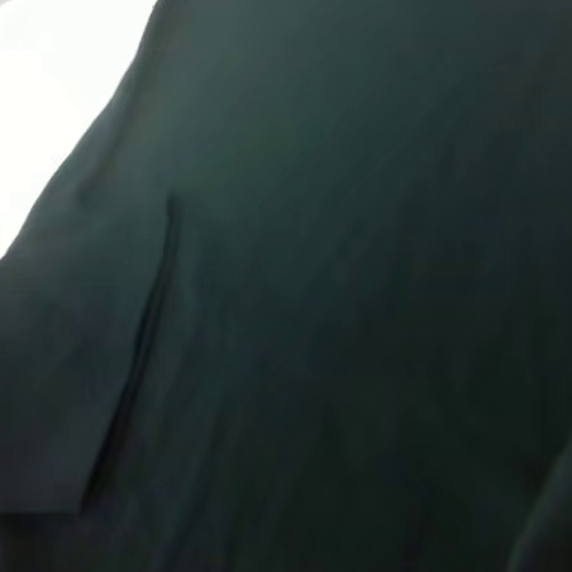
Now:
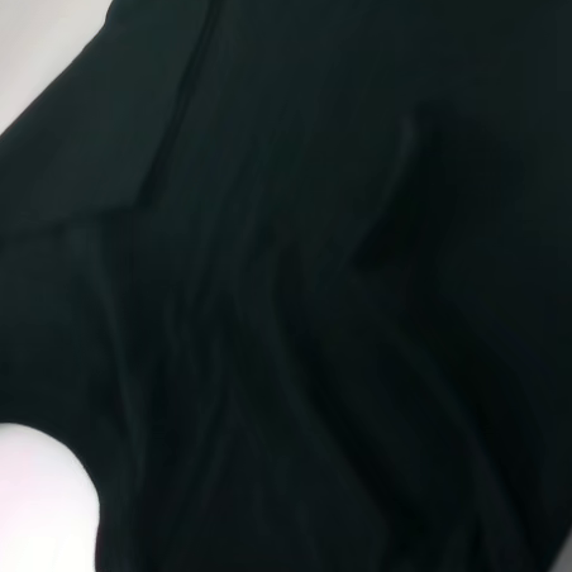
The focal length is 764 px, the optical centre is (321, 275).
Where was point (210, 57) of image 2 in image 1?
[157, 324]
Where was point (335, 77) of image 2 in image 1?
[323, 411]
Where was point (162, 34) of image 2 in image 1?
[94, 270]
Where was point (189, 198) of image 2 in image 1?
[121, 533]
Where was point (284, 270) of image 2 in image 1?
out of view
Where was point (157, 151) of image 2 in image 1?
[80, 444]
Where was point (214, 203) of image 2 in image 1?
[156, 553]
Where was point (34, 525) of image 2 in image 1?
out of view
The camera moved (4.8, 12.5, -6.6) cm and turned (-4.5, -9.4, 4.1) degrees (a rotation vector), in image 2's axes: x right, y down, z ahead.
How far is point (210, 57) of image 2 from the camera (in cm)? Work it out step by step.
Match in image 1: (157, 324)
Lens distortion: small
Without the rotation = (157, 324) rotated by (4.5, 9.4, -4.1) degrees = (287, 270)
Parallax in y = 270 - 57 = 213 px
Pixels from centre = 270 - 275 = -5 px
Depth = (focal length · move down - pixels from centre · move ahead) / parallax = (764 · 12.5 - (-5) · (-6.6)) / 213 = (9550 - 33) / 213 = 9517 / 213 = 44.7 cm
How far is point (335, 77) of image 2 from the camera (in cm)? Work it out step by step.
Match in image 1: (323, 411)
Lens distortion: small
Without the rotation = (323, 411) rotated by (4.5, 9.4, -4.1) degrees = (456, 346)
Parallax in y = 346 - 77 = 269 px
Pixels from centre = 346 - 275 = 71 px
Depth = (focal length · move down - pixels from centre · move ahead) / parallax = (764 · 12.5 - 71 · (-6.6)) / 269 = (9550 - (-468.6)) / 269 = 10018.6 / 269 = 37.2 cm
